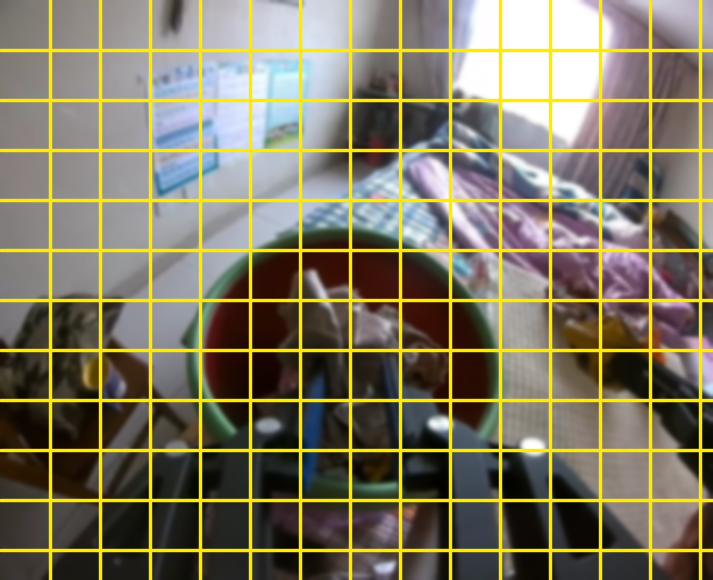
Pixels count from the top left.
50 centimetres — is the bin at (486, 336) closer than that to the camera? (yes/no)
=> yes
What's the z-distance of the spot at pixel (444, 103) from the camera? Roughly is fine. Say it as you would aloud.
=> two hundred twenty-five centimetres
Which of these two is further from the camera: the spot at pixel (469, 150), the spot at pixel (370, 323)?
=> the spot at pixel (469, 150)
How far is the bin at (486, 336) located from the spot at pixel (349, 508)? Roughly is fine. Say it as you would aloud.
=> seventeen centimetres
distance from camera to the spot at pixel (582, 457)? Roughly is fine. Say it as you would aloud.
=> twenty-one centimetres
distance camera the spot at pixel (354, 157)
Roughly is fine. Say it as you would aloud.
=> two hundred seventy-three centimetres
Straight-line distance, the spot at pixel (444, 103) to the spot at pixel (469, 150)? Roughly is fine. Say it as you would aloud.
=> one hundred eight centimetres
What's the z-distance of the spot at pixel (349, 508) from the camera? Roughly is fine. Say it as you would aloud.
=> thirteen centimetres
